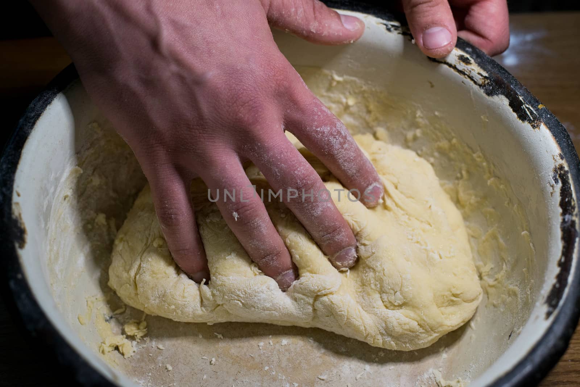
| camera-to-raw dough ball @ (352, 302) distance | 47.5 centimetres. |
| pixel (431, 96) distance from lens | 52.7 centimetres. |
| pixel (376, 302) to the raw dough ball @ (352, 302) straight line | 1.7 centimetres. |
